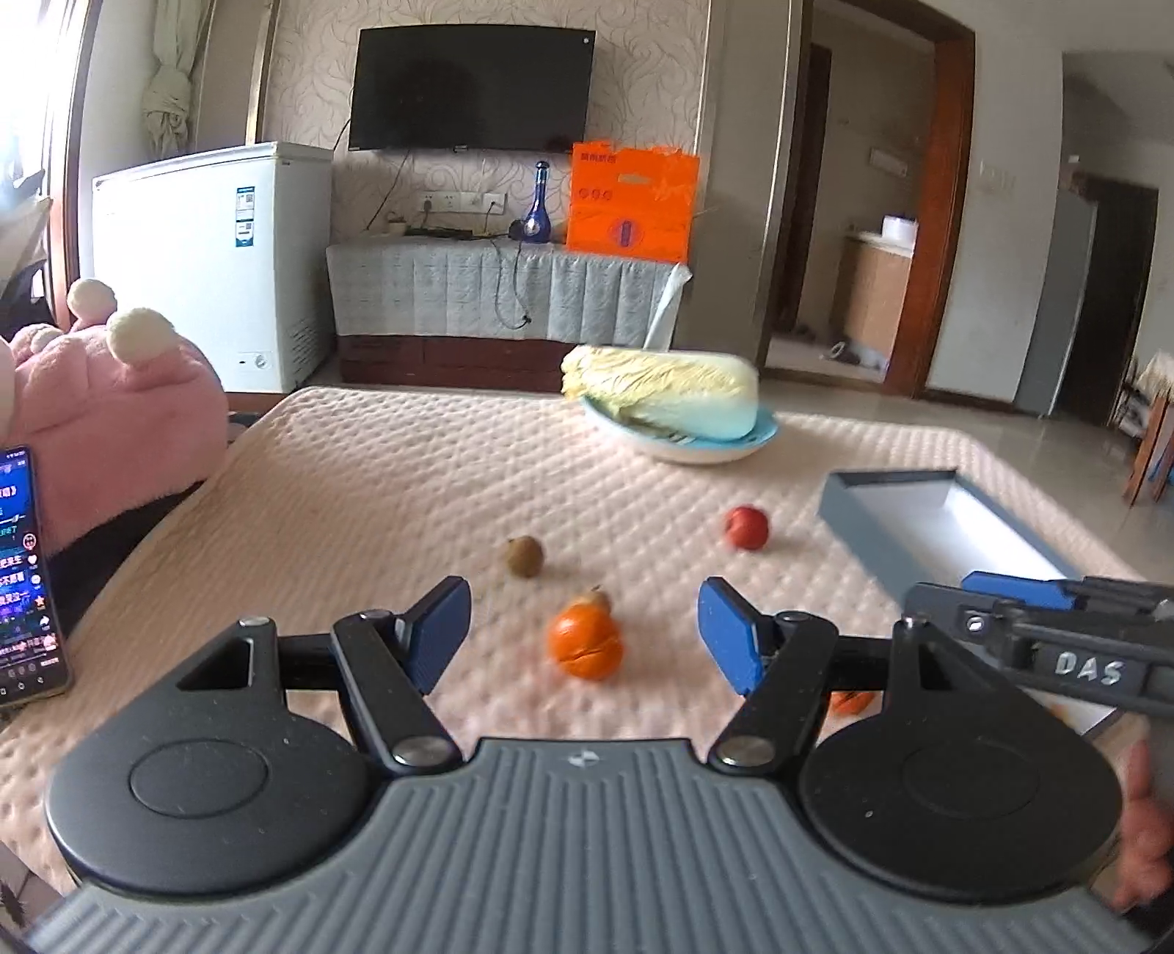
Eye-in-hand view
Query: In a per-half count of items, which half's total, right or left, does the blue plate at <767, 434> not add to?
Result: left
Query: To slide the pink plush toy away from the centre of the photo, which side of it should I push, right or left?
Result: right
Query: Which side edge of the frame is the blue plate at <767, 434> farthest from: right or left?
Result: left
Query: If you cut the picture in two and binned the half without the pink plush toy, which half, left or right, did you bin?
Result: right
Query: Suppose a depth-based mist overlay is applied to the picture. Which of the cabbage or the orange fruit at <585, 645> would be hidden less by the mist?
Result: the orange fruit
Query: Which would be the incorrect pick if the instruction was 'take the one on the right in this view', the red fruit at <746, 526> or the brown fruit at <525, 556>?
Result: the brown fruit
